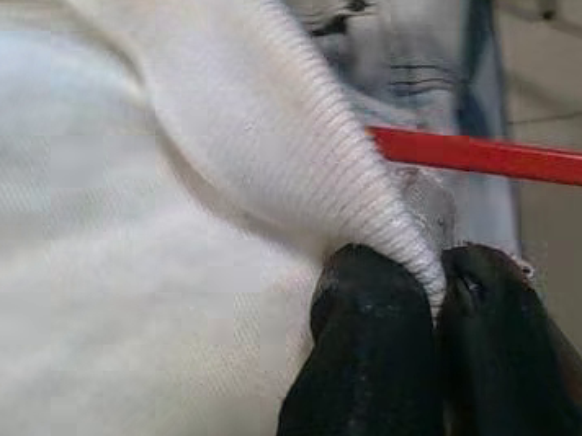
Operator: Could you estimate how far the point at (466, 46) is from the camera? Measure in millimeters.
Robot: About 238 mm.
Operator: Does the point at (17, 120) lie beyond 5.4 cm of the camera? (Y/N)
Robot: Y.
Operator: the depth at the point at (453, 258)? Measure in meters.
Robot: About 0.082 m.
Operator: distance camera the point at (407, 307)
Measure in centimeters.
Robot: About 7.5 cm.
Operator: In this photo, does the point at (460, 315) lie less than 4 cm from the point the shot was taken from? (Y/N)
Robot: N.
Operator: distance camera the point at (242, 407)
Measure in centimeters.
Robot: About 10.8 cm.
